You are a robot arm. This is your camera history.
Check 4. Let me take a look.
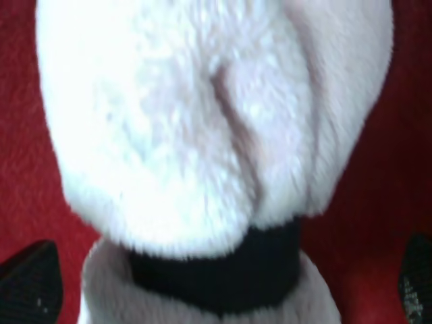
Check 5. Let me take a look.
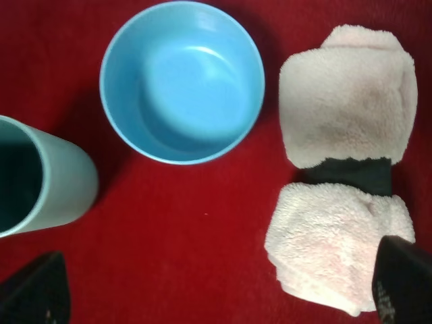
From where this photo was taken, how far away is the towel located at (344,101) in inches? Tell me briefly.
Somewhere near 10.8 inches.

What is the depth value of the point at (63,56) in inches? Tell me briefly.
It's 14.0 inches away.

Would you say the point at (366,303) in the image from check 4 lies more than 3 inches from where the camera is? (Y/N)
Y

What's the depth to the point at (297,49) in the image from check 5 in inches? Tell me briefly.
That's 13.4 inches.

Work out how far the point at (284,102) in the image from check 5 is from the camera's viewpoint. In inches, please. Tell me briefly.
I'd say 11.5 inches.

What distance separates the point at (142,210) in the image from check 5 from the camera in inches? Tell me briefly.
It's roughly 12.9 inches from the lens.

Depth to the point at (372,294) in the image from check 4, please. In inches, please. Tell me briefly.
Looks like 6.6 inches.

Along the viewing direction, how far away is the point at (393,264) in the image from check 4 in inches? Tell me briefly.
The point at (393,264) in the image from check 4 sits about 6.5 inches away.

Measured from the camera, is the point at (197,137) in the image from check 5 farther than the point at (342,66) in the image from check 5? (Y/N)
Y

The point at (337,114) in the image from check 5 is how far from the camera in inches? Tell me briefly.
Approximately 10.9 inches.

